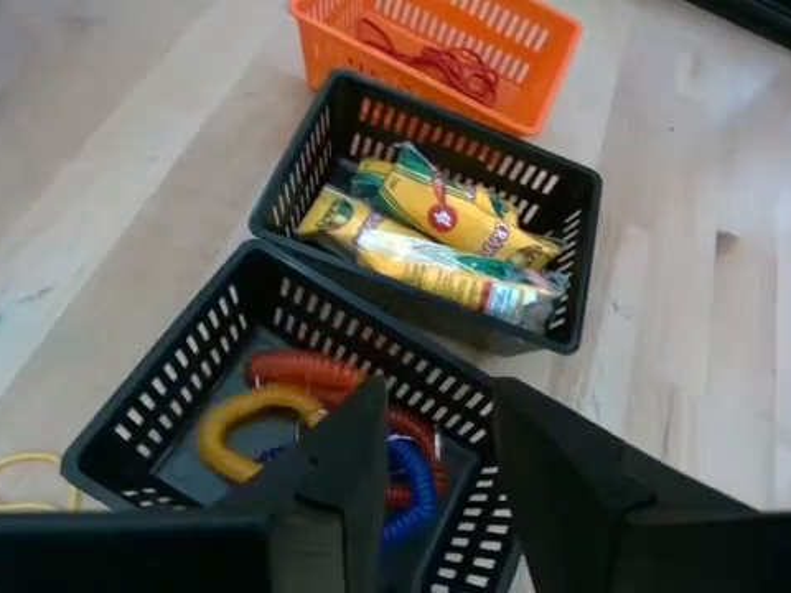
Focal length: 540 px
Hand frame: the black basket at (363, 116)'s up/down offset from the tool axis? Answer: 51 millimetres up
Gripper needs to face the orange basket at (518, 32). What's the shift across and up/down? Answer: 74 millimetres right, 103 millimetres up
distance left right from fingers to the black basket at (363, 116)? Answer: 25 millimetres left
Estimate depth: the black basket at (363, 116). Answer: 292 millimetres
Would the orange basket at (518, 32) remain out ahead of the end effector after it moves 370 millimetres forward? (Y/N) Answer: N
